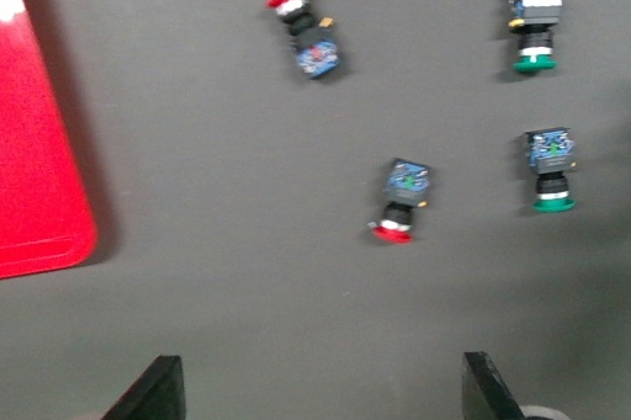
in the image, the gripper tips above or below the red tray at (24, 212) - below
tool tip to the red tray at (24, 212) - 0.45 metres
